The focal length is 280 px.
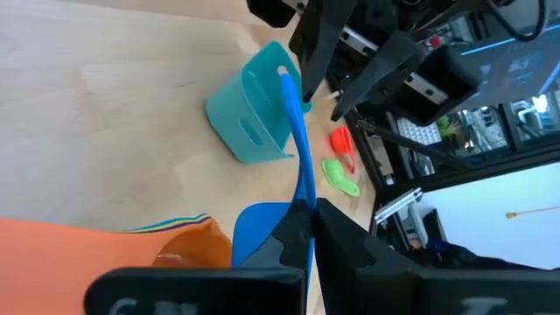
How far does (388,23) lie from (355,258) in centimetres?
19.7

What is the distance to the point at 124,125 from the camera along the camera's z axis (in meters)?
0.21

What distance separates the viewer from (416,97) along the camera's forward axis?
244mm

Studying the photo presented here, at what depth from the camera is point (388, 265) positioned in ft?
0.20

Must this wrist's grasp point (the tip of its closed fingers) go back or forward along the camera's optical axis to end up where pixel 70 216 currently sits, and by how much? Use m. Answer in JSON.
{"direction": "forward", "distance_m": 0.055}

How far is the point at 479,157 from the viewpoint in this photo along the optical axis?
0.69m

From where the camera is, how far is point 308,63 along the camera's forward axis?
184 mm

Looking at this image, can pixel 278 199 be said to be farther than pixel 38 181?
Yes

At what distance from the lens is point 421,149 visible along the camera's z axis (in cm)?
72.3

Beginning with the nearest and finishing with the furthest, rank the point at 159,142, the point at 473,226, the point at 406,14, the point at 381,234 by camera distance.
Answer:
the point at 406,14 < the point at 159,142 < the point at 381,234 < the point at 473,226

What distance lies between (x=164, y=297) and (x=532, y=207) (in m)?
3.68

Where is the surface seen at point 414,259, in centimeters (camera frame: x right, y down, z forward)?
(38.9, 29.2, 83.1)

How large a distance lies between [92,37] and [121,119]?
6.6 cm

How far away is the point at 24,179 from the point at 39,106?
47 millimetres

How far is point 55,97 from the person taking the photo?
0.583ft

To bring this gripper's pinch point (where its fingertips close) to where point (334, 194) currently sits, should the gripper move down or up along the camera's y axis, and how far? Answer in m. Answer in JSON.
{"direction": "down", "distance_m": 0.044}

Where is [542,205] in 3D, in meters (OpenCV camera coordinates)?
(2.516, 0.432, 2.717)

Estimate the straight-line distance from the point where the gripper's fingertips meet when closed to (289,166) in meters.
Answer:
0.30

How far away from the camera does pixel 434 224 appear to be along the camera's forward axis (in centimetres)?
331.3

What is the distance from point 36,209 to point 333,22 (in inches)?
8.31

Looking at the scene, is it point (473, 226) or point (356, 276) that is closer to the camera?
point (356, 276)

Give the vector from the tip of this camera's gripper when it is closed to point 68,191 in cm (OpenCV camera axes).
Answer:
(-13.8, -0.1, 5.8)

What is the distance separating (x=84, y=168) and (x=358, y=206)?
539mm

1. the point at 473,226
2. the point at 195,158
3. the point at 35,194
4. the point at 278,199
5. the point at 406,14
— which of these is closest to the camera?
the point at 35,194

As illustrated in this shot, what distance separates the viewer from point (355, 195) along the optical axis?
59.5 centimetres

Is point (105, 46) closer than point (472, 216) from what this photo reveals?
Yes

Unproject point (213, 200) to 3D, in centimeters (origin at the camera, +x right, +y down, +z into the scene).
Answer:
(-6.4, 3.8, 26.6)
